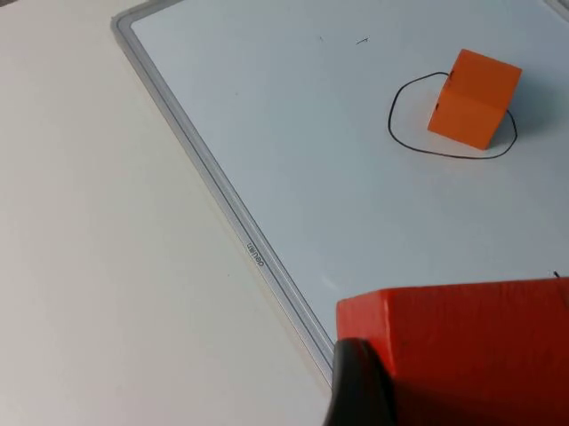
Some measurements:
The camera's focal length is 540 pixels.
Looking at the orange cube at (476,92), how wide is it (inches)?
2.0 inches

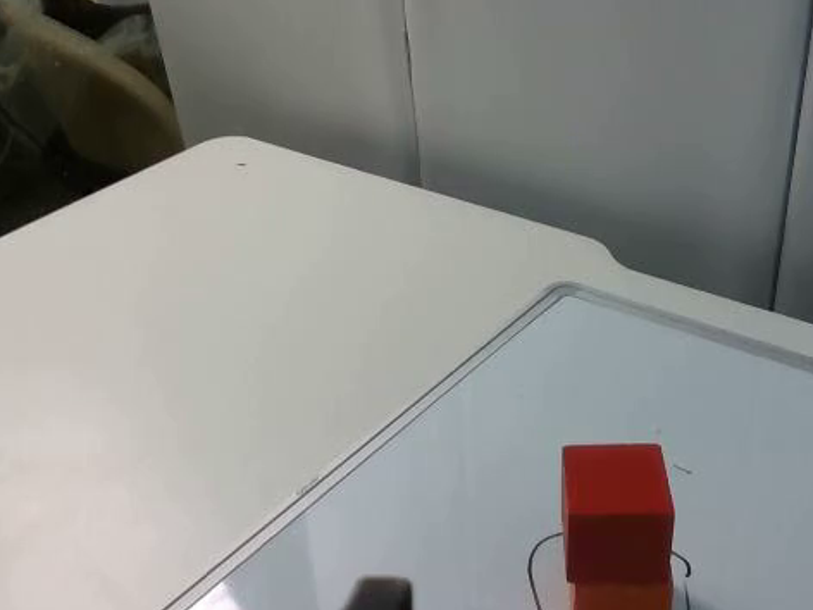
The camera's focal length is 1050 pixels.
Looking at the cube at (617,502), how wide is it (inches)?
2.0 inches

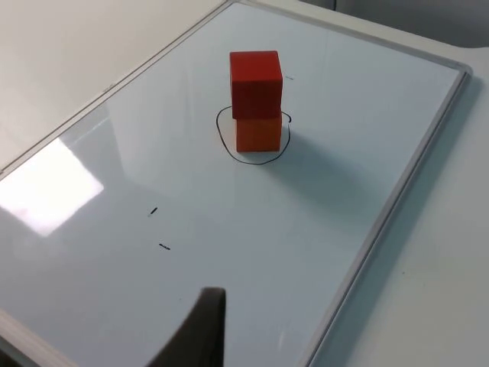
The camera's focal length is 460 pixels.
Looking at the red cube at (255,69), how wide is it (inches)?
2.0 inches

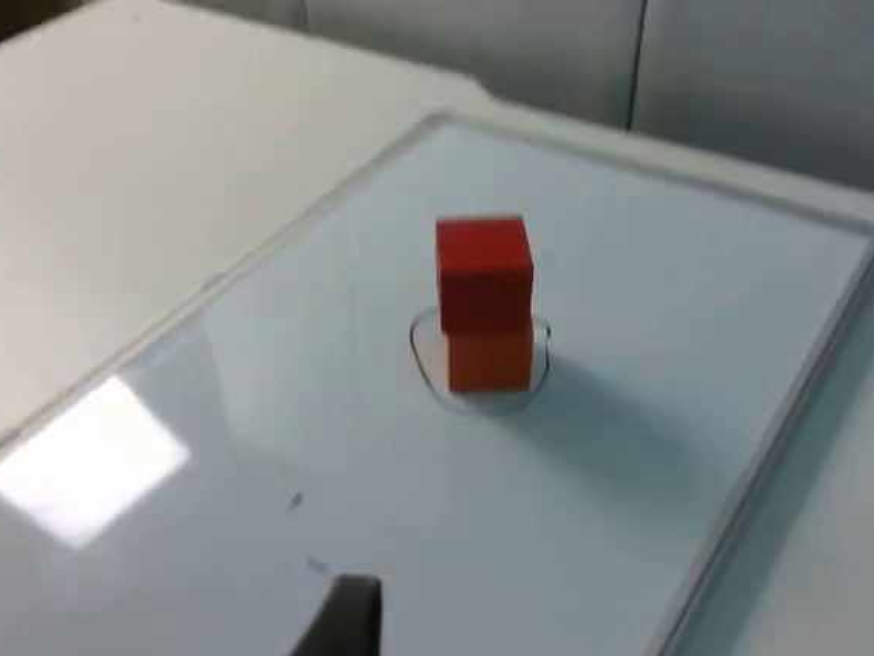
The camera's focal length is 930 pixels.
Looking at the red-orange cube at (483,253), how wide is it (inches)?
2.0 inches

